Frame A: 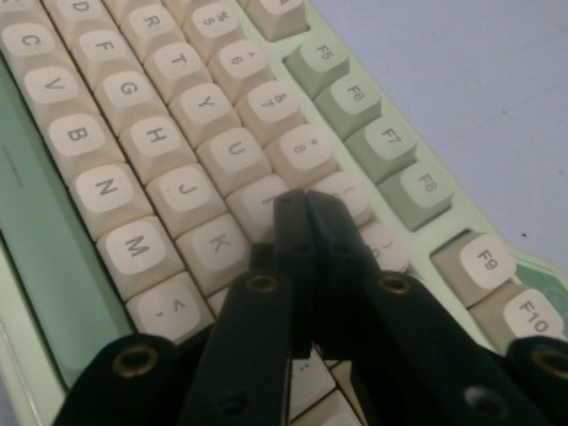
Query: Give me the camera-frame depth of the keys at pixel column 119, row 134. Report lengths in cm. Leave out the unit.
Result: 11.3
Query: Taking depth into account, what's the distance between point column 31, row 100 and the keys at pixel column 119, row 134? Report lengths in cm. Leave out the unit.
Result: 2.6
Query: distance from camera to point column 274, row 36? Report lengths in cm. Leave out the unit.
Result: 14.2
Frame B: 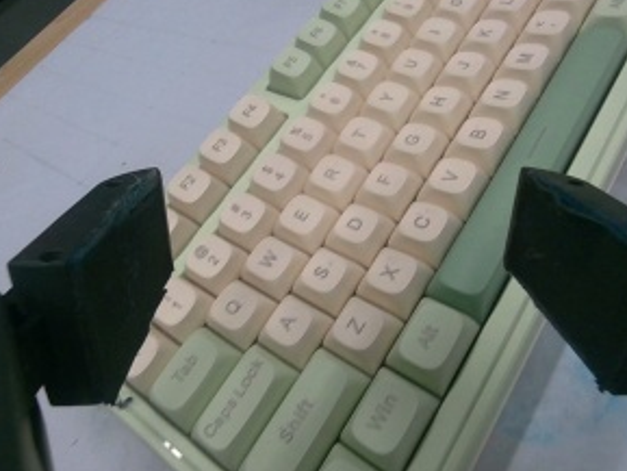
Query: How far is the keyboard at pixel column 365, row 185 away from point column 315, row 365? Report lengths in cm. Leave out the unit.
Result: 6.1
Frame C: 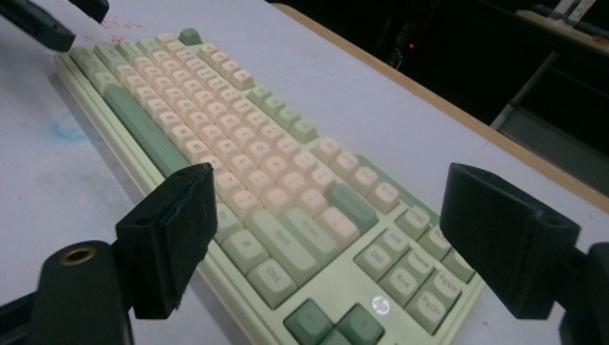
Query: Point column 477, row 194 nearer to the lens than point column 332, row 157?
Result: yep
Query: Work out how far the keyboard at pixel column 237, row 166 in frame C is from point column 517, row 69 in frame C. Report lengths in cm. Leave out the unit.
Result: 163.6
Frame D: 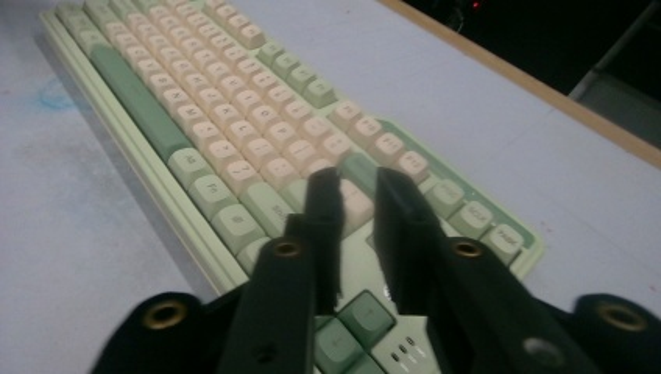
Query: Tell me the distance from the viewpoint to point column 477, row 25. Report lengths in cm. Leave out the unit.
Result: 175.0
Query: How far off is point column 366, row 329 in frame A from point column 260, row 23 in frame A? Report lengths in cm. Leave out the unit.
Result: 11.8
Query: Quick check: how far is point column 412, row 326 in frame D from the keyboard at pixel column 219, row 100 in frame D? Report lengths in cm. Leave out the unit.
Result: 17.3
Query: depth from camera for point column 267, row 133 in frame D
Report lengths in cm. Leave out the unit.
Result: 20.7
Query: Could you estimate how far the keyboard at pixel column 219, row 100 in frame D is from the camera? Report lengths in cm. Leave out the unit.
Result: 21.7
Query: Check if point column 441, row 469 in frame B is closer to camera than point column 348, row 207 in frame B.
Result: yep
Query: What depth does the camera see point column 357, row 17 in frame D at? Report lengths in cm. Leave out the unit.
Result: 42.7
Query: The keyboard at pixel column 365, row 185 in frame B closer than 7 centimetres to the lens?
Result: nope
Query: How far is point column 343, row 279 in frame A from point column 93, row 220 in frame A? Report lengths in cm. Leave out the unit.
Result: 6.6
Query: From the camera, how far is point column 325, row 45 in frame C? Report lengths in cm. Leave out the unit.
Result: 51.0
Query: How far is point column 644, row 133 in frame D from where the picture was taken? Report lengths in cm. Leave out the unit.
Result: 129.0
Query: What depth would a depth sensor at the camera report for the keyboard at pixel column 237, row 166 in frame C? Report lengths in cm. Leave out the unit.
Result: 21.4
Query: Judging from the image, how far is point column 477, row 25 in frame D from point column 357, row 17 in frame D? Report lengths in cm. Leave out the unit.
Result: 163.6
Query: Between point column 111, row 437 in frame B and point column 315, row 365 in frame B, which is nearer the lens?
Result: point column 315, row 365 in frame B
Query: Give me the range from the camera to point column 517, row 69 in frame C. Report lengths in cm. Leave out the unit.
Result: 140.9
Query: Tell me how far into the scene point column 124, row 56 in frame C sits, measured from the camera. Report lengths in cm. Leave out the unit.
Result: 28.6
